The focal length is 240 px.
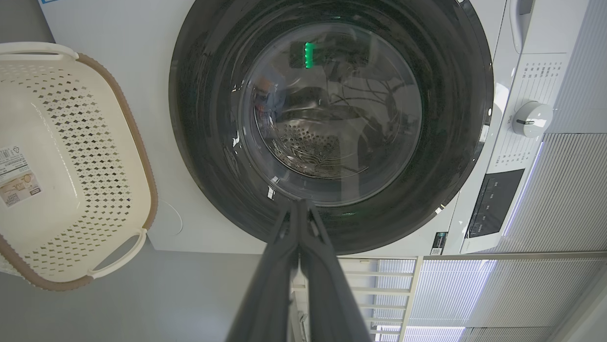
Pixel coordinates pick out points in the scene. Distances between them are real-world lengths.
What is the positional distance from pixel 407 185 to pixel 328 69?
0.717 feet

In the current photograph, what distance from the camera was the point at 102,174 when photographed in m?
0.404

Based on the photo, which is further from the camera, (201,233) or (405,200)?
(201,233)

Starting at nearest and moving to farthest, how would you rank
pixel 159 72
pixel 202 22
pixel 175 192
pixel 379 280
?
pixel 202 22, pixel 159 72, pixel 175 192, pixel 379 280

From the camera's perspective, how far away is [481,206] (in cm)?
40.2

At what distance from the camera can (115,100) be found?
355 millimetres

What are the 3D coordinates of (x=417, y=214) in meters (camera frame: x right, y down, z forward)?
(0.183, 0.070, 0.382)

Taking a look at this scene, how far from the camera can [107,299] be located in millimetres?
453

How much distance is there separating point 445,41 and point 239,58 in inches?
10.41

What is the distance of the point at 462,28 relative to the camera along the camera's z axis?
26.5 centimetres

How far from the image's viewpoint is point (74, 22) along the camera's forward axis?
1.087 ft

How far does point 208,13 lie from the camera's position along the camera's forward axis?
0.283 m

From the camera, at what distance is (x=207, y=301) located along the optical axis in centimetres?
82.6

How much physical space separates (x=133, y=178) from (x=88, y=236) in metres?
0.108

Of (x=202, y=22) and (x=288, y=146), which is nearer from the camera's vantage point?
(x=202, y=22)

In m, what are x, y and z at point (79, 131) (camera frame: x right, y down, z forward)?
(-0.365, -0.064, 0.374)

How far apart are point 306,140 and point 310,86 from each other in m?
0.089

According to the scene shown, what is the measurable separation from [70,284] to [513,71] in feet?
2.042

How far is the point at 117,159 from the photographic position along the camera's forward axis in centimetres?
39.7

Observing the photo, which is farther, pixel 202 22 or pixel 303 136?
pixel 303 136

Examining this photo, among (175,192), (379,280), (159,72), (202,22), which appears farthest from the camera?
(379,280)

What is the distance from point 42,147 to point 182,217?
0.250 m

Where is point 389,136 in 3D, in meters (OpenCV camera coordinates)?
(0.140, -0.056, 0.388)
